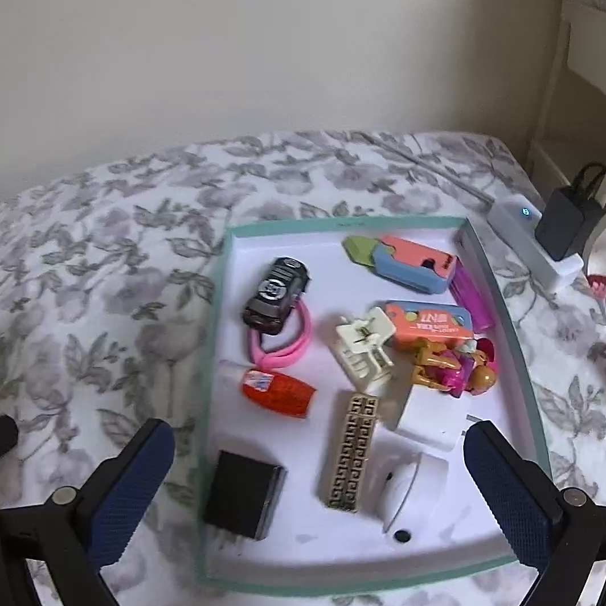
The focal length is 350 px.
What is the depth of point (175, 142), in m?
0.485
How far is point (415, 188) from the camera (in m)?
0.374
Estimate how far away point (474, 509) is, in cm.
19.4
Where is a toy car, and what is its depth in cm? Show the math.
Position in the image: (267, 311)
Edge pixels: (258, 285), (293, 305)
Size in pixels = sqrt((293 - 258)^2 + (305 - 285)^2) = 40 px
Actual size ≈ 2.9 cm
Depth = focal length * actual size / size in pixels = 350 * 2.9 / 40 = 25.4 cm
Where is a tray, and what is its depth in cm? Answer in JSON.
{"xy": [317, 551], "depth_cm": 18.9}
